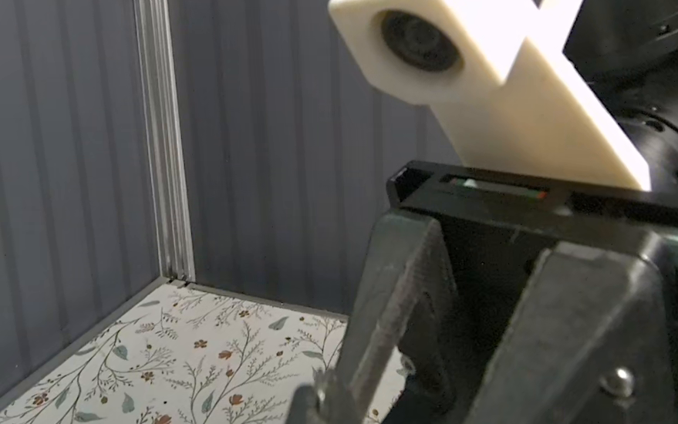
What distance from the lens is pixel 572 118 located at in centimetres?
12.2

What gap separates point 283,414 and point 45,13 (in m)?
0.51

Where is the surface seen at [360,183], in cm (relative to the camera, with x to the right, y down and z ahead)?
(2.8, -4.0, 71.2)

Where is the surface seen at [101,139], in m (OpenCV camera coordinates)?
(-0.327, -0.095, 0.696)

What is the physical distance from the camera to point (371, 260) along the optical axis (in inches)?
6.08

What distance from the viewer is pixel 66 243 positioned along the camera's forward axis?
0.67m

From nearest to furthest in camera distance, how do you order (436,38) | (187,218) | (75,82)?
(436,38), (75,82), (187,218)

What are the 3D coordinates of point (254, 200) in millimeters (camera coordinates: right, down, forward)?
(-127, -20, 784)

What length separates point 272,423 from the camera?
21.82 inches

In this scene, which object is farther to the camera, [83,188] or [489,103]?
[83,188]

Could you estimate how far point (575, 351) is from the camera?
112 mm

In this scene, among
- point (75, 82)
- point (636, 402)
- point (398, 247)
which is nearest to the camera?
point (636, 402)

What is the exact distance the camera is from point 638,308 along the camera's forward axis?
11.3 centimetres

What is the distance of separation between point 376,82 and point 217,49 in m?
0.65

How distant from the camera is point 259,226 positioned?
79.6 cm

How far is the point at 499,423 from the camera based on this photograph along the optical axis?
0.11 metres

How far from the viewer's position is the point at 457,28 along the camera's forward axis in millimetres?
93

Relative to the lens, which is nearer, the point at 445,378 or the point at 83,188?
the point at 445,378

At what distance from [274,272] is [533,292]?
2.326ft

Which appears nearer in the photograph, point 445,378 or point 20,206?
point 445,378

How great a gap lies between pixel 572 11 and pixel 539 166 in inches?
1.74

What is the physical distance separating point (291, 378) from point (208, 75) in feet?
1.32

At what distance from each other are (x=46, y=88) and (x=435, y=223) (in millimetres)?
607
